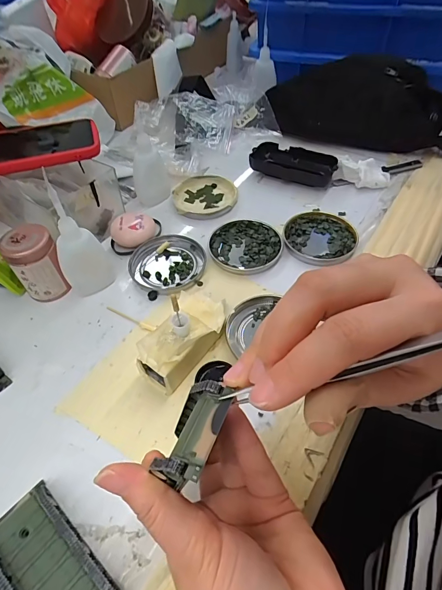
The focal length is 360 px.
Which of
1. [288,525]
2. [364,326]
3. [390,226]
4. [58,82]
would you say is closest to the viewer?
[364,326]

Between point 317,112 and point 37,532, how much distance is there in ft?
1.804

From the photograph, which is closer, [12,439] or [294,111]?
[12,439]

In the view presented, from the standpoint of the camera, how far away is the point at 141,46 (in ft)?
1.900

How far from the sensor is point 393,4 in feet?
1.624

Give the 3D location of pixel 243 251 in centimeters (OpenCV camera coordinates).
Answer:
(2.4, -4.8, 39.1)

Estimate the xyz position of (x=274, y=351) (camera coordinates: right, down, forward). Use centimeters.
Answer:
(2.2, 2.3, 14.5)

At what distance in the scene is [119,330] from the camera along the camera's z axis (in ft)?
1.086

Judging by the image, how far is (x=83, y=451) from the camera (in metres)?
0.263

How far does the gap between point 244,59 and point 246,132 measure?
0.333 metres

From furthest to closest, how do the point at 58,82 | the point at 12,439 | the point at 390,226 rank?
1. the point at 58,82
2. the point at 390,226
3. the point at 12,439

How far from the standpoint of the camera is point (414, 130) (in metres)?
0.499

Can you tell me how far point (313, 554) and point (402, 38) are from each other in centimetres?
63.1

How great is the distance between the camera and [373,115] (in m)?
0.475

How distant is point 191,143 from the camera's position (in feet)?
1.709

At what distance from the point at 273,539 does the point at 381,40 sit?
0.614m

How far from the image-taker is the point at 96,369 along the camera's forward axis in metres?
0.306

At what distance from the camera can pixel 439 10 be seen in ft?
1.611

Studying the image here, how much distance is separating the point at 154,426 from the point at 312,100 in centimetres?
46.6

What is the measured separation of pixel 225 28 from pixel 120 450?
75.2 centimetres

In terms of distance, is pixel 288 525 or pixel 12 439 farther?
pixel 12 439

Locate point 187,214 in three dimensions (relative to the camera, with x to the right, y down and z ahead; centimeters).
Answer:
(-4.1, -9.8, 43.3)

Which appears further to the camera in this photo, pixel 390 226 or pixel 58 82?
pixel 58 82
